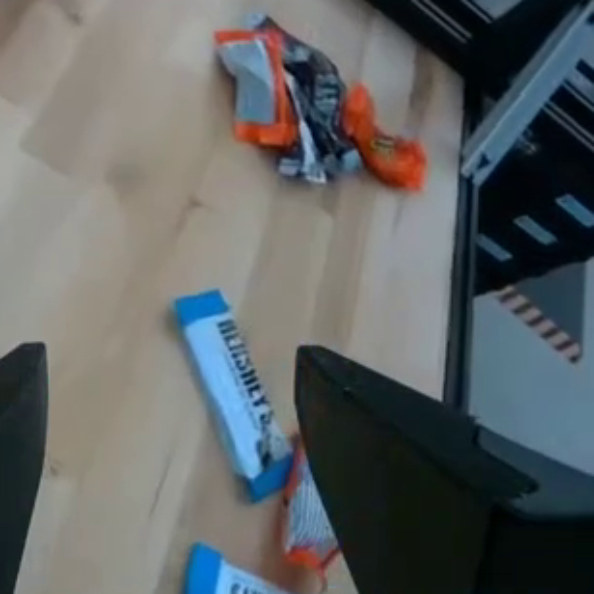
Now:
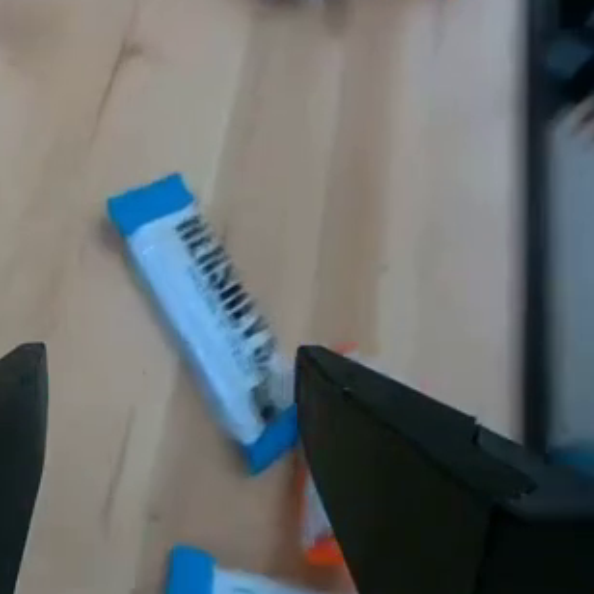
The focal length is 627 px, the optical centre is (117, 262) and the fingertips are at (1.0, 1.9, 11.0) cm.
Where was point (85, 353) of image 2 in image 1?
[146, 408]
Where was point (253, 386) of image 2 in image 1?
[258, 439]
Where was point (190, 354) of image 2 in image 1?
[218, 412]
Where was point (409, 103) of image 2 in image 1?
[375, 267]
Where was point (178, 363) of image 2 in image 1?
[208, 419]
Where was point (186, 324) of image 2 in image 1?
[217, 391]
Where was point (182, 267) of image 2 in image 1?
[219, 351]
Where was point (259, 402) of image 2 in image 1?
[261, 451]
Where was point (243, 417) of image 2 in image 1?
[250, 459]
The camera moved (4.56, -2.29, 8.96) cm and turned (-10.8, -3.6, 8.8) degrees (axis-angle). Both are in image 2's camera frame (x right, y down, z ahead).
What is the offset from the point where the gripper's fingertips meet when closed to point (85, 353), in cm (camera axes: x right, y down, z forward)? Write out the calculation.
In image 1: (146, 408)
Lens distortion: small
Without the rotation = (146, 408) rotated by (10.8, 3.6, -8.8) degrees = (197, 279)
Shift in x = 197 - 85 = 112 px
Pixels from centre = 197 - 117 = 80 px
Depth = (focal length · move right - pixels from centre · move ahead) / shift = (627 · 4.56 - 80 · 8.96) / 112 = (2859.12 - 716.8) / 112 = 2142.32 / 112 = 19.1 cm
Right of the camera = (x - centre x) · depth / focal length = (85 - 117) · 19.1 / 627 = -1.0 cm
Down from the camera = (y - centre y) · depth / focal length = (353 - 262) · 19.1 / 627 = 2.8 cm
Offset = (right, down, depth) - fingertips = (-1.0, 2.8, 19.1) - (1.0, 1.9, 11.0) = (-2.0, 0.9, 8.1) cm
Between the fingers? no
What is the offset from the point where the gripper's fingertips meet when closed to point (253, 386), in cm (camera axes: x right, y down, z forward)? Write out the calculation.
In image 1: (258, 439)
Lens distortion: small
Without the rotation = (258, 439) rotated by (10.8, 3.6, -8.8) degrees = (311, 293)
Shift in y = 293 - 386 = -93 px
Pixels from centre = 293 - 262 = 31 px
Depth = (focal length · move down - pixels from centre · move ahead) / shift = (627 · (-2.29) - 31 · 8.96) / (-93) = (-1435.83 - 277.76) / (-93) = -1713.59 / (-93) = 18.4 cm
Right of the camera = (x - centre x) · depth / focal length = (253 - 117) · 18.4 / 627 = 4.0 cm
Down from the camera = (y - centre y) · depth / focal length = (386 - 262) · 18.4 / 627 = 3.6 cm
Offset = (right, down, depth) - fingertips = (4.0, 3.6, 18.4) - (1.0, 1.9, 11.0) = (3.0, 1.7, 7.4) cm
Between the fingers? no
